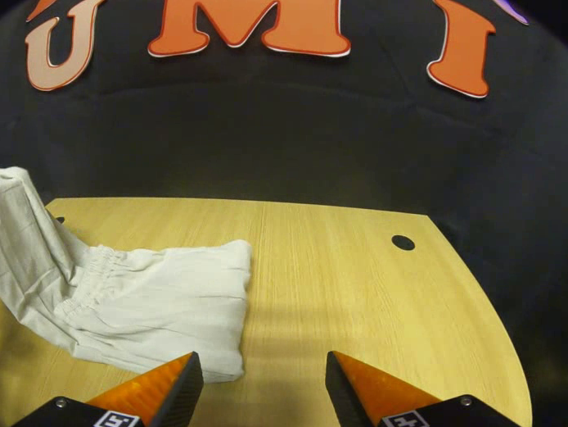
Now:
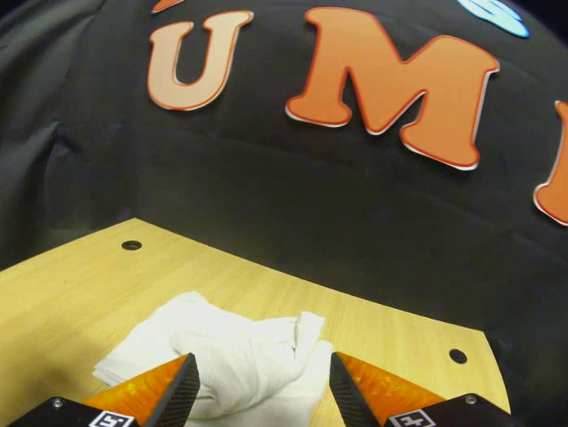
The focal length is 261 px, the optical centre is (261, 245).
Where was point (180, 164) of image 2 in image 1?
[75, 133]
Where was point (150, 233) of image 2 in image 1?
[71, 205]
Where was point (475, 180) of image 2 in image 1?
[354, 65]
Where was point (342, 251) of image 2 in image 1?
[244, 162]
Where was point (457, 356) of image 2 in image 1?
[403, 243]
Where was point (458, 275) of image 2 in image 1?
[373, 160]
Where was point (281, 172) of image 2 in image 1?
[161, 107]
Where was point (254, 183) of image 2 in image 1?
[142, 125]
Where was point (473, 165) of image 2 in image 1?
[346, 51]
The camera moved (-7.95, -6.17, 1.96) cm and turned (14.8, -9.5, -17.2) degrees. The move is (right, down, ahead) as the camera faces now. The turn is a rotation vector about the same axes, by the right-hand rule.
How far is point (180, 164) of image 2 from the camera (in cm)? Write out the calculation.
Same point in image 1: (75, 133)
Lens distortion: too large to triangulate
Depth ≈ 59.6 cm
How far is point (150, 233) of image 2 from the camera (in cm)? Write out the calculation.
Same point in image 1: (71, 205)
Lens distortion: too large to triangulate
Depth ≈ 70.4 cm
